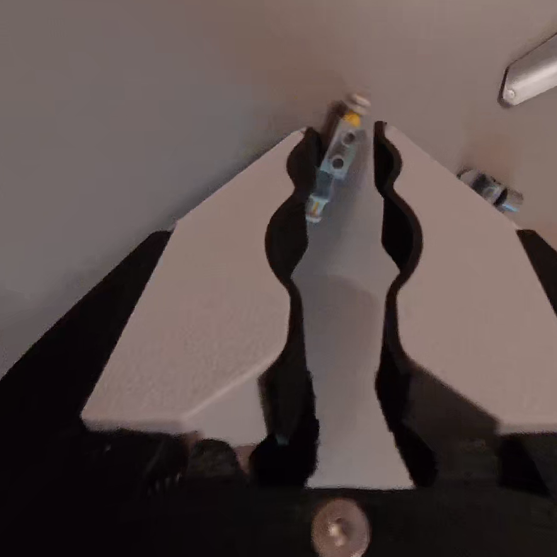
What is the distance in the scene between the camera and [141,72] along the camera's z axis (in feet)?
0.458

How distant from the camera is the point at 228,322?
8.0 centimetres

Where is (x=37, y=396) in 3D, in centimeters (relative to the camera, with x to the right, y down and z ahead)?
(-3.0, 1.4, 7.5)

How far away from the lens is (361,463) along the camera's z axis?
19.8 cm

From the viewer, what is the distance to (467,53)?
0.144 meters

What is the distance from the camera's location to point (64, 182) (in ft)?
0.492

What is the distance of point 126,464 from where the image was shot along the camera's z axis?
66 millimetres

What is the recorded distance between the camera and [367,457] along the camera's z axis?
197 millimetres

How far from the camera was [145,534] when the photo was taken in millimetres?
57

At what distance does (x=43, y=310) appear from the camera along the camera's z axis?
16.4 cm

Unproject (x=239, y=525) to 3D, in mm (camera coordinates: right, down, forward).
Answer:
(-3, 23, 56)
